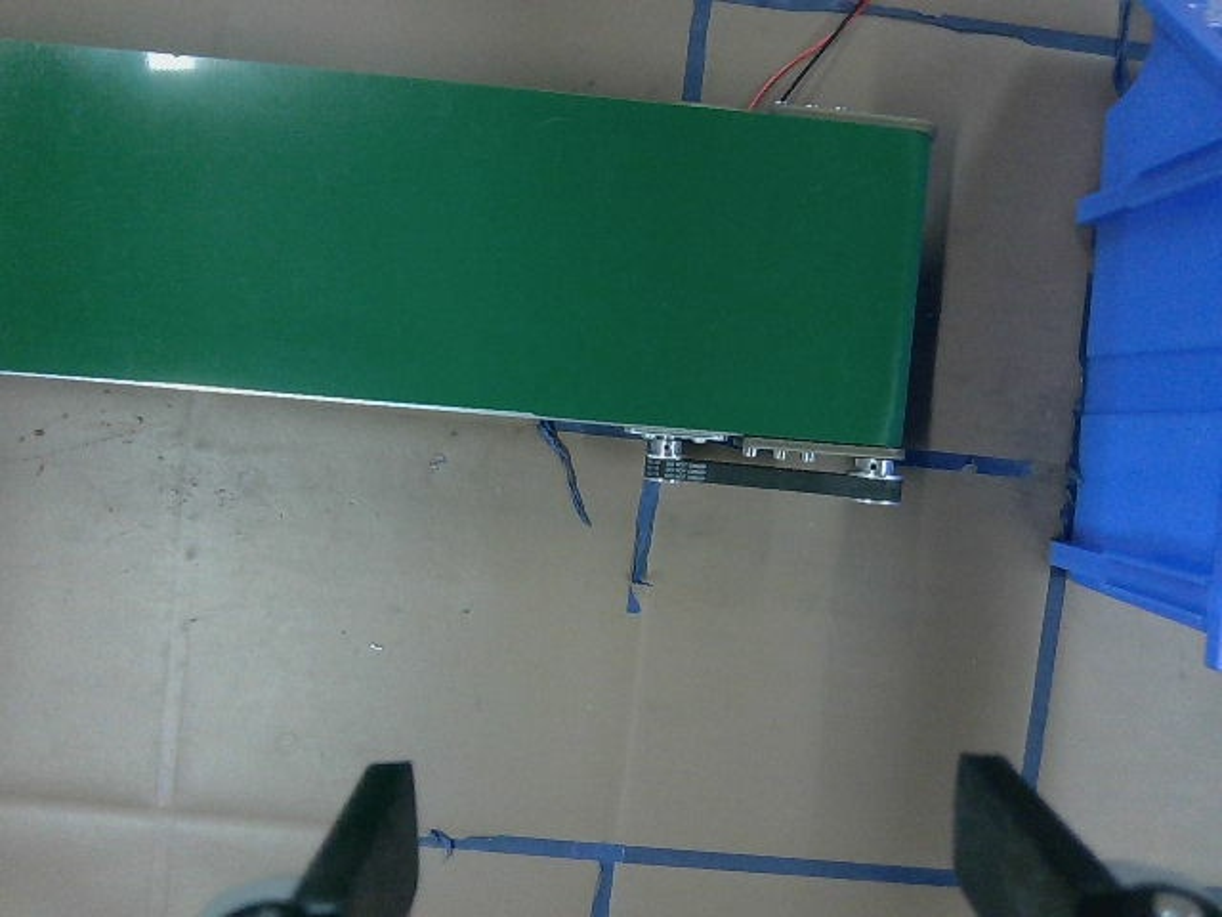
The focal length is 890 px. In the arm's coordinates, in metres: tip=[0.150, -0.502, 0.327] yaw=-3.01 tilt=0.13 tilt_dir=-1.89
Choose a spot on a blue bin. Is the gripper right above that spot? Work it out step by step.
Blue bin: at (1148, 516)
Where the gripper would land: (605, 568)
Offset right in the picture ~ 0.262 m
Offset up in the picture ~ 0.025 m
Picture right, in the arm's axes = (cos(yaw), sin(yaw)) = (cos(-3.01), sin(-3.01)) = (-0.991, -0.131)
Picture up, in the arm's axes = (-sin(yaw), cos(yaw)) = (0.131, -0.991)
Move = offset right * picture right + offset up * picture up = 0.262 * (-0.991, -0.131) + 0.025 * (0.131, -0.991) = (-0.256, -0.059) m
Goal = tip + move = (0.150, -0.502) + (-0.256, -0.059) = (-0.106, -0.561) m
Length of the move = sqrt((-0.256)**2 + (-0.059)**2) = 0.263 m
Lined up (within 0.02 m)? 0.263 >= 0.02, so no
